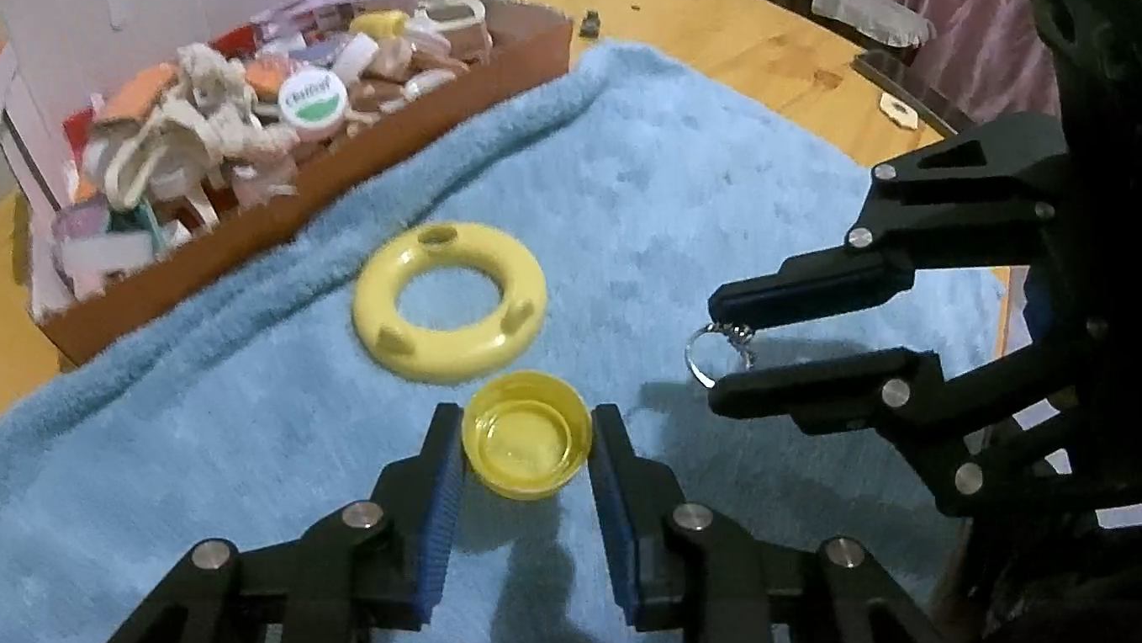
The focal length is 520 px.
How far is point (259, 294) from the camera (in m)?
0.173
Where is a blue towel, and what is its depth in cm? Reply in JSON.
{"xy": [693, 142], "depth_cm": 25.9}
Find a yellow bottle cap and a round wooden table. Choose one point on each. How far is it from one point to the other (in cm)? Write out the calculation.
Yellow bottle cap: pixel (525, 450), depth ≈ 11.8 cm
Round wooden table: pixel (735, 34), depth ≈ 38.2 cm
Offset across the image ≈ 31.6 cm
Depth offset = 38.2 - 11.8 = 26.4 cm
Total distance = sqrt(offset across the image^2 + depth offset^2) = sqrt(31.6^2 + 26.4^2) = 41.2 cm
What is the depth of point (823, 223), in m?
0.226
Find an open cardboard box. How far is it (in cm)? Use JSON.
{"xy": [272, 230], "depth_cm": 17.8}
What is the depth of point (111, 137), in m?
0.159
